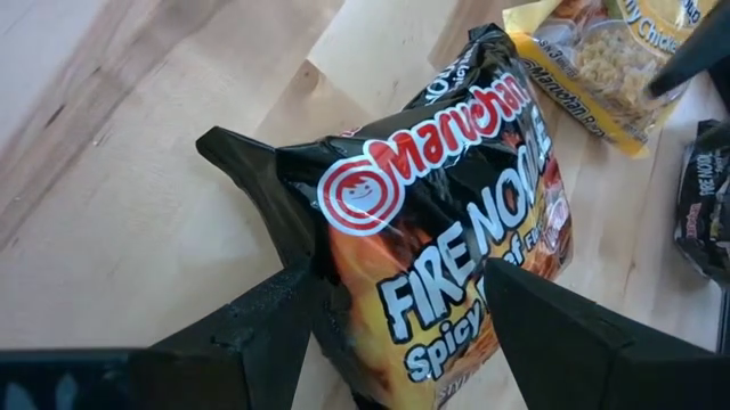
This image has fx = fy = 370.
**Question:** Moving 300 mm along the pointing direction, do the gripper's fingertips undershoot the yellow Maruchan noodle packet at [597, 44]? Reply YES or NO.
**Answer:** NO

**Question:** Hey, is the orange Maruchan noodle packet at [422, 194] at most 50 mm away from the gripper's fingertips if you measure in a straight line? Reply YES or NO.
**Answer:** YES

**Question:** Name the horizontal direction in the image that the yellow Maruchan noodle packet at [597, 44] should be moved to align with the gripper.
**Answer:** left

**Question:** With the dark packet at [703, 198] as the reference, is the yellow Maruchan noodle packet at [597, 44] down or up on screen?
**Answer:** up

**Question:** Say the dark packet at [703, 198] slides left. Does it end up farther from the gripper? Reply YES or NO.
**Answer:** NO

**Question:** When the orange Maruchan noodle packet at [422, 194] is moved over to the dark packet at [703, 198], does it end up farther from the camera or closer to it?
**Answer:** farther

